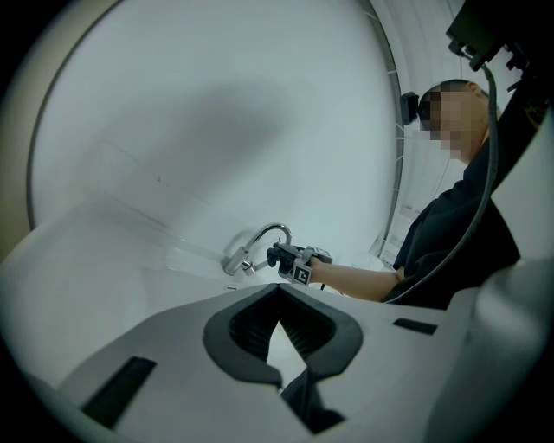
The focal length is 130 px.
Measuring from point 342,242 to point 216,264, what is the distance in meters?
1.02

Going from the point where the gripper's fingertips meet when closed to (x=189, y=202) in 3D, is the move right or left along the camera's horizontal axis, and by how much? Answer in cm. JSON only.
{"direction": "left", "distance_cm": 26.0}

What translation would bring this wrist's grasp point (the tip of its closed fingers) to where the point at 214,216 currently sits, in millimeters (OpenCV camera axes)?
(-209, -66, 285)

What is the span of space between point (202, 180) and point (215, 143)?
0.354ft

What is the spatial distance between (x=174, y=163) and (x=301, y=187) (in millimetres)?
461

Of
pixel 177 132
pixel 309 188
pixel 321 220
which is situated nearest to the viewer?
pixel 177 132

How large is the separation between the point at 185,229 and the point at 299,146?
1.606 feet

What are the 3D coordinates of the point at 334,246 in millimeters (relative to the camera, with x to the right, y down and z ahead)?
(471, 209, 1011)

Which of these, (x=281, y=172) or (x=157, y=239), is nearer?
(x=157, y=239)

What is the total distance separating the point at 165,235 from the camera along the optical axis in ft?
1.04

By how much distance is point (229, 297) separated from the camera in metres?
0.08

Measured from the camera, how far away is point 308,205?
619mm

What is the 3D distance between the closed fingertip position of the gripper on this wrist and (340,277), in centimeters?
31.0

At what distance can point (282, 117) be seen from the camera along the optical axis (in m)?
0.37

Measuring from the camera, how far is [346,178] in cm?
71.3

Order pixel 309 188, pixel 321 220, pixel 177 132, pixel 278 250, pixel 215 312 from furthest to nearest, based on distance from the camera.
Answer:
pixel 321 220
pixel 309 188
pixel 278 250
pixel 177 132
pixel 215 312

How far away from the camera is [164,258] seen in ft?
0.95

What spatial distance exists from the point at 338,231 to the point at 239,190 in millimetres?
799

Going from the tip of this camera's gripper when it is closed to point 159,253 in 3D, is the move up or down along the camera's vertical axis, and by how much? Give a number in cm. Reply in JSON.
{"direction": "down", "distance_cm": 3.7}

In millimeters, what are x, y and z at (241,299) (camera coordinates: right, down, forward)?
(-24, 54, 79)

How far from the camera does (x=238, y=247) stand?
49.7cm

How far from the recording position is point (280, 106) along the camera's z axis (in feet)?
1.13

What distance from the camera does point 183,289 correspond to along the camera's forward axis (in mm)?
292

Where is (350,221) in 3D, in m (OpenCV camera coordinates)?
(0.598, 0.010, 0.989)

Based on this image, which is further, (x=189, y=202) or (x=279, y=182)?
(x=279, y=182)

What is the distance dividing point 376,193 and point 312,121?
3.696 ft
